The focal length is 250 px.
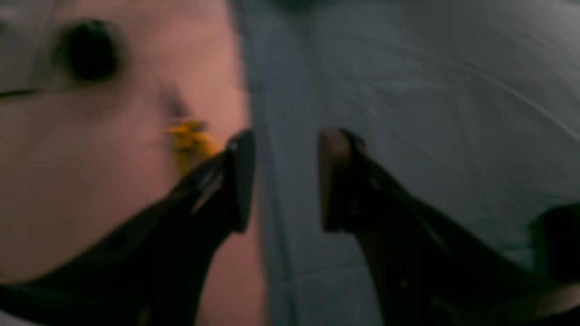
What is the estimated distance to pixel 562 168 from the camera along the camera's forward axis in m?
0.324

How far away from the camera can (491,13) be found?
36.2 cm

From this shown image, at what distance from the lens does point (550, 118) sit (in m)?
0.336

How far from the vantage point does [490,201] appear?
1.032 ft

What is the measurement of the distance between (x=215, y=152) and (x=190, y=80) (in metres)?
0.110

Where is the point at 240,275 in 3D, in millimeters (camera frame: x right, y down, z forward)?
(-65, 132, 296)

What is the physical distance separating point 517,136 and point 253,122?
358 mm

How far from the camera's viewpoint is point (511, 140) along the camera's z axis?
1.081 feet

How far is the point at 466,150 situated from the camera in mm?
326

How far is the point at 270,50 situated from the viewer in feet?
1.139

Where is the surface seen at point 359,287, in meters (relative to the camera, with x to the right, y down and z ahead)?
(0.077, 0.147, 0.295)

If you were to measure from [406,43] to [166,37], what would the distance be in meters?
0.343

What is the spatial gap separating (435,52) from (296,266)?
351 millimetres

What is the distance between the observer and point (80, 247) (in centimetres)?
30.1

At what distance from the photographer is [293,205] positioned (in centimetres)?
31.2

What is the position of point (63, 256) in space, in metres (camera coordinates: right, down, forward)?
(-0.283, 0.112, 0.297)

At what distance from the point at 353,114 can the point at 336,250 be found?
17.8 cm

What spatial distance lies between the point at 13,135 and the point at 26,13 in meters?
0.184
